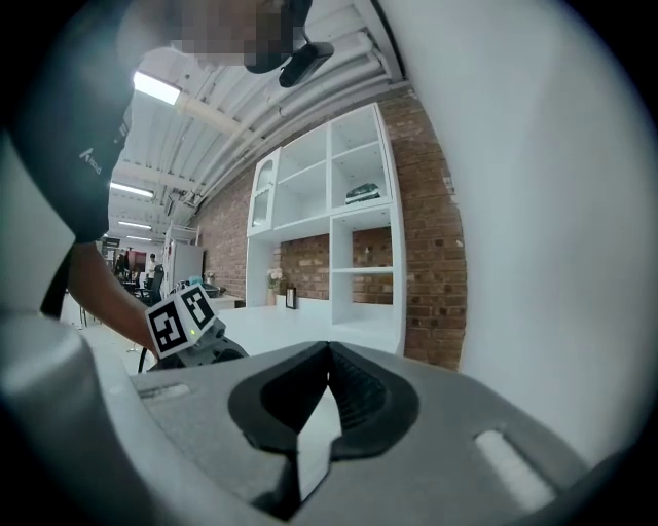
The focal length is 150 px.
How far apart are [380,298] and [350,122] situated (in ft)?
3.557

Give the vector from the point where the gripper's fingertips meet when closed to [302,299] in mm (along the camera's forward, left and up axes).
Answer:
(959, 185, -228)

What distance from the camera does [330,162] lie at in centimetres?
73.8

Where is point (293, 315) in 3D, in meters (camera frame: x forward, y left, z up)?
(0.890, 0.219, -0.339)

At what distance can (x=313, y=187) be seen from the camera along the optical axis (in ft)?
3.351

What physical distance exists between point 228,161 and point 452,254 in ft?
8.844

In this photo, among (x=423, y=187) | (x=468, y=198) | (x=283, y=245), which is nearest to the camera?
(x=468, y=198)

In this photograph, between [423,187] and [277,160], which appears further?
[277,160]

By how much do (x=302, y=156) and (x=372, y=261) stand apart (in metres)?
0.952

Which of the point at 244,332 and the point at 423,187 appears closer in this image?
the point at 244,332

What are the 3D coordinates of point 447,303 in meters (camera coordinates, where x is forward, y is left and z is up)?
(0.665, -0.600, -0.225)

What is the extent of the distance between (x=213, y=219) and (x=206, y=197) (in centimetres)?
87.5

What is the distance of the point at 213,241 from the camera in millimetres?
2308

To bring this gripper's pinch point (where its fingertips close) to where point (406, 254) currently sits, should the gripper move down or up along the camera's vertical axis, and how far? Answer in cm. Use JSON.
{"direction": "up", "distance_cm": 8.3}

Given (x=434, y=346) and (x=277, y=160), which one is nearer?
(x=434, y=346)

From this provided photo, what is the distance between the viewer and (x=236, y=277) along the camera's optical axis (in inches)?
68.18

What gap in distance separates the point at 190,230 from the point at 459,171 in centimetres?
429.2

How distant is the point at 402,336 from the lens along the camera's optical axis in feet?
1.825

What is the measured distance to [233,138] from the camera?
1380 mm

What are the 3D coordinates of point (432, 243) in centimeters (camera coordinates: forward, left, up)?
(73.8, -54.5, 8.4)

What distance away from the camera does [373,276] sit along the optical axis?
34.99 inches

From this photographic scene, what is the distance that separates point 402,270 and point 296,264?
0.866m

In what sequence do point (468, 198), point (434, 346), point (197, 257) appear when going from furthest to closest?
point (197, 257), point (434, 346), point (468, 198)

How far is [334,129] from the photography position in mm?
801

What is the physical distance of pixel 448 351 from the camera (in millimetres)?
622

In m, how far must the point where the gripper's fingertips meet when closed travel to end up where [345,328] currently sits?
0.567

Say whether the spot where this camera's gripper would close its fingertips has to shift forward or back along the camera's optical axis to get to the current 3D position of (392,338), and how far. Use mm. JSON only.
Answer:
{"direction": "forward", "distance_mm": 394}
